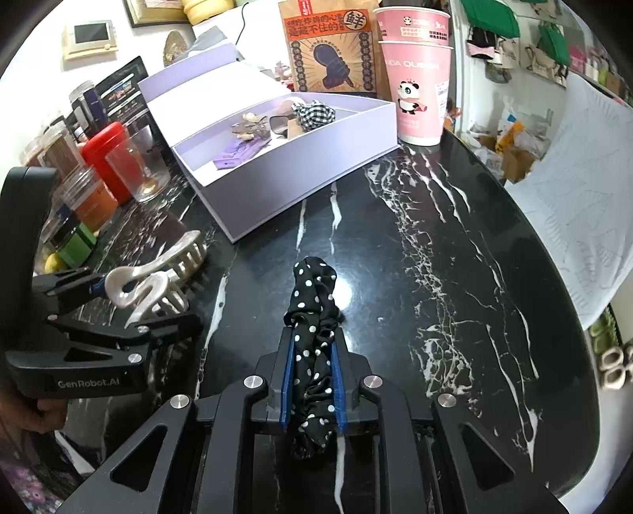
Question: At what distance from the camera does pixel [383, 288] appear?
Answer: about 5.7 in

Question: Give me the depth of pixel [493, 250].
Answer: about 5.6 in

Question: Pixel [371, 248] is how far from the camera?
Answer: about 6.6 in

